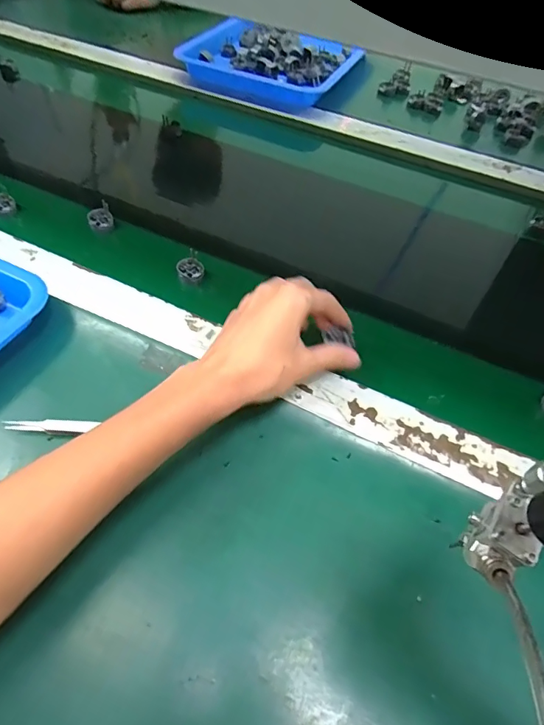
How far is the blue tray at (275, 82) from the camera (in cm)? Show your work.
Edges: (179, 44), (338, 83)
Real size ≈ 27.9 cm
Apparent size = sqrt((338 - 179)^2 + (83 - 44)^2) = 164 px
Focal length ≈ 450 px
Distance from the camera = focal length * real size / apparent size = 450 * 27.9 / 164 = 76.6 cm
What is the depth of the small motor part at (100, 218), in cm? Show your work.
Edges: (102, 200), (113, 228)
Real size ≈ 3.4 cm
Apparent size = sqrt((113 - 102)^2 + (228 - 200)^2) = 30 px
Distance from the camera = focal length * real size / apparent size = 450 * 3.4 / 30 = 51.0 cm
